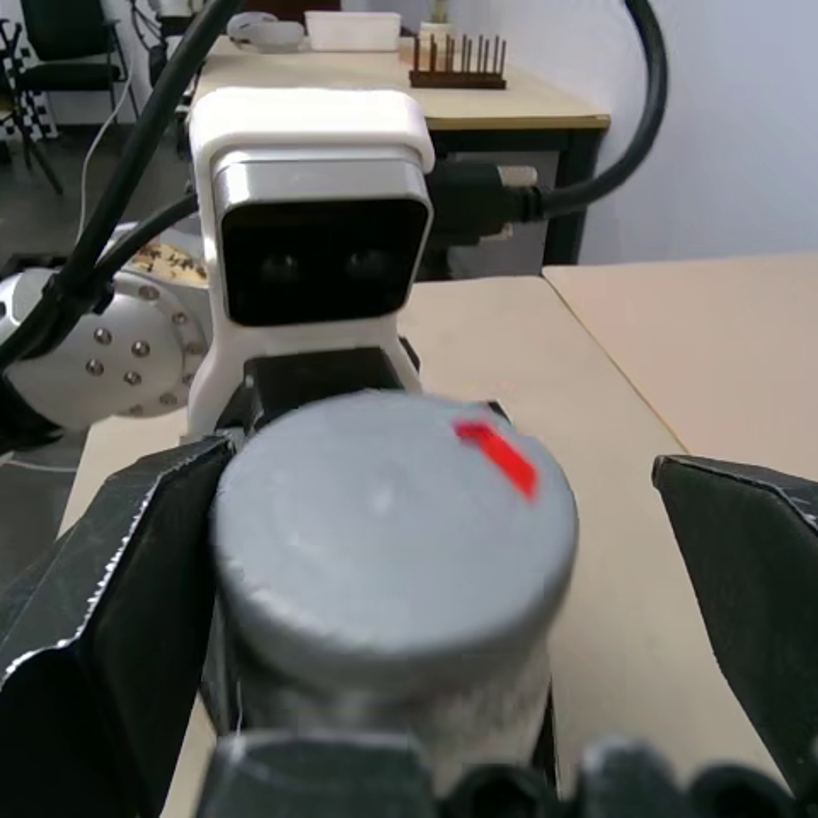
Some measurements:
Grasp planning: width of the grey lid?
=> about 4.4 centimetres
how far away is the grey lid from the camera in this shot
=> about 8.1 centimetres
